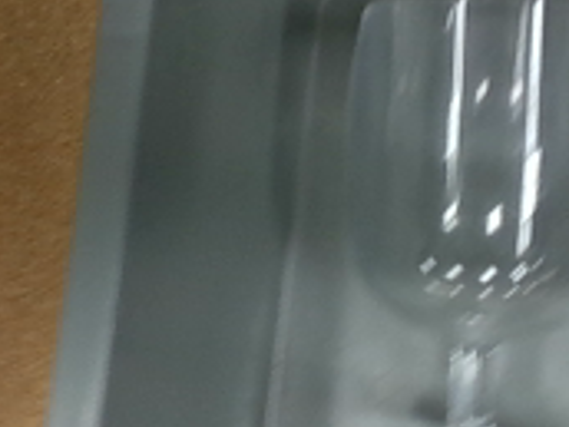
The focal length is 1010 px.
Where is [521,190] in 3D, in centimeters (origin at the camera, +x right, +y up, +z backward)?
(7.0, 0.7, -29.9)

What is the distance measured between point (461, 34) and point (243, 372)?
0.133 metres

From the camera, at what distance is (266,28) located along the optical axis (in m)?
0.324

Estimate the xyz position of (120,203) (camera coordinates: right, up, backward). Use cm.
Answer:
(-4.2, 0.3, -25.9)

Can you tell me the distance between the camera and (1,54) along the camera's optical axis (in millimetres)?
457

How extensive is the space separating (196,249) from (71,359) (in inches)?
2.08

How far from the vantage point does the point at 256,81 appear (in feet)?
1.057

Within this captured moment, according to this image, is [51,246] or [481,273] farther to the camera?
[51,246]

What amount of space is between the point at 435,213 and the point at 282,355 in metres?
0.101

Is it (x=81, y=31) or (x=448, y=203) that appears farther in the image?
(x=81, y=31)

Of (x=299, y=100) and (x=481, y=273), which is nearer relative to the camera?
(x=481, y=273)

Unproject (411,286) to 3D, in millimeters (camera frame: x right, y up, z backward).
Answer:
(37, -21, -298)

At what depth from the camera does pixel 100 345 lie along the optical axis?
0.260 meters

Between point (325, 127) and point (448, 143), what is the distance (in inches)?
3.02

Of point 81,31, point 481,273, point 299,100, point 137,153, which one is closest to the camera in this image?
point 137,153

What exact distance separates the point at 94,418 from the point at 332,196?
0.438 feet

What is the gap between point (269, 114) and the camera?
0.336m

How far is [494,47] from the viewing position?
0.987 ft

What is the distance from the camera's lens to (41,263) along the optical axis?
0.451 meters

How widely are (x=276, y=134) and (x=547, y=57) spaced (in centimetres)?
9.3

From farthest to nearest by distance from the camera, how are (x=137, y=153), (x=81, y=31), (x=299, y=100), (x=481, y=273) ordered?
1. (x=81, y=31)
2. (x=299, y=100)
3. (x=481, y=273)
4. (x=137, y=153)

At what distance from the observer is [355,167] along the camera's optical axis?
301 millimetres

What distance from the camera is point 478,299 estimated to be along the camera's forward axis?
0.981ft
